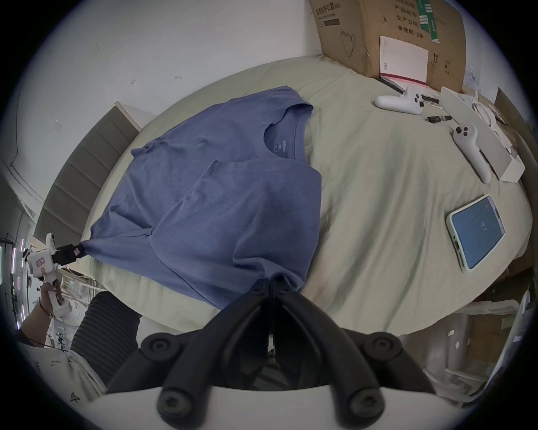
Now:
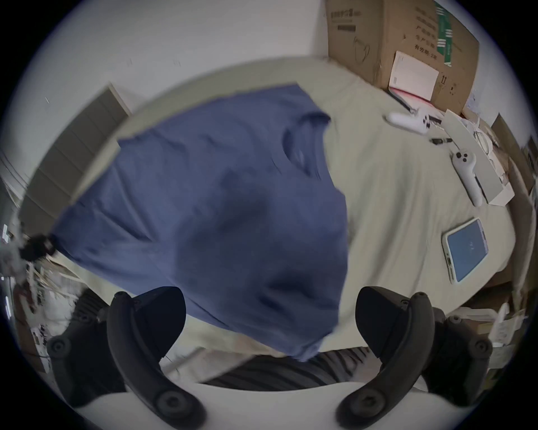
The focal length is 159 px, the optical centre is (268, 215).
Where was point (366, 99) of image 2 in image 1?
[355, 87]
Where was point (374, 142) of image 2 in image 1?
[360, 127]
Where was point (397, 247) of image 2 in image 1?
[387, 231]
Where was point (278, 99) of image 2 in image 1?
[267, 100]
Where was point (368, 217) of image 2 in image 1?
[350, 200]
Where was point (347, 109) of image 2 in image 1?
[334, 99]
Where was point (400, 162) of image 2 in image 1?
[391, 143]
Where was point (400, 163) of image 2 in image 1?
[390, 144]
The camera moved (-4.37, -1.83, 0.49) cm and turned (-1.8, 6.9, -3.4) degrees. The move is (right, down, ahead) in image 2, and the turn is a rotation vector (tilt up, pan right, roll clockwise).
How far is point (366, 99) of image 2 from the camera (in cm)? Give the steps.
In image 1: (355, 87)
Lens distortion: too large to triangulate
Estimated depth ≈ 27.2 cm
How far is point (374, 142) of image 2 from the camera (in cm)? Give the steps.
In image 1: (360, 127)
Lens distortion: too large to triangulate
Estimated depth ≈ 20.3 cm
